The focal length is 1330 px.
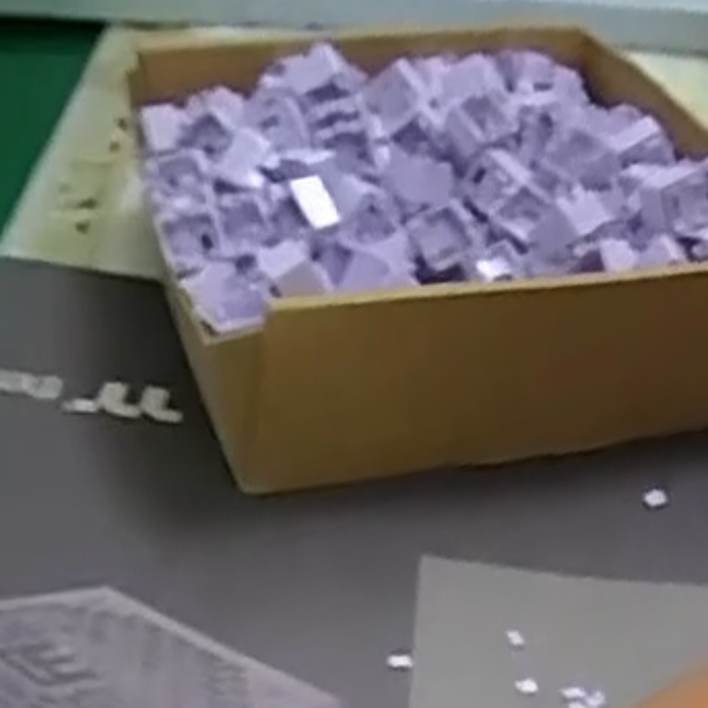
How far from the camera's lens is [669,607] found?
0.378 m

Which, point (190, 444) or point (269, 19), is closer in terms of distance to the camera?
point (190, 444)

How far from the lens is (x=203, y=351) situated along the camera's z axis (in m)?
0.381

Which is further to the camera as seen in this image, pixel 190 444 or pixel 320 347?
pixel 190 444

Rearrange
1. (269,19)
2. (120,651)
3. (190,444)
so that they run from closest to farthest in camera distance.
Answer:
(120,651), (190,444), (269,19)

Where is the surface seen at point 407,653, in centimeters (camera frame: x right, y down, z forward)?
(1.4, 8.1, 35.7)

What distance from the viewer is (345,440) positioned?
1.336ft

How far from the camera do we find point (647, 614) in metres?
0.377

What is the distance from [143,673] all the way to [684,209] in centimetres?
23.7

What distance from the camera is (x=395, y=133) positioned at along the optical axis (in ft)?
1.670

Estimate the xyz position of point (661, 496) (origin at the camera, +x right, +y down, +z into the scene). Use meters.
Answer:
(0.100, 0.046, 0.424)

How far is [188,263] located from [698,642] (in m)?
0.201

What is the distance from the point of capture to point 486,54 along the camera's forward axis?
553 millimetres

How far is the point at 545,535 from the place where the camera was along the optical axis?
1.334ft

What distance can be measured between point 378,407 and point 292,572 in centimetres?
5.6

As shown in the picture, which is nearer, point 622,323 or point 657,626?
point 657,626

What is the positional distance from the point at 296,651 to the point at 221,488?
8.4 cm

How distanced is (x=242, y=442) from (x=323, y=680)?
0.269 feet

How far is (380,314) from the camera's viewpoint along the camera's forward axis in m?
0.381

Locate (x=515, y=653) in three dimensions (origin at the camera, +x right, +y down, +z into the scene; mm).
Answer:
(44, 83, 362)

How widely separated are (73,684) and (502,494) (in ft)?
0.492

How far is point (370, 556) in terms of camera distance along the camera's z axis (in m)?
0.394

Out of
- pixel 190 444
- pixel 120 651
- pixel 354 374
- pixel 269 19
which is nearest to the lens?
pixel 120 651
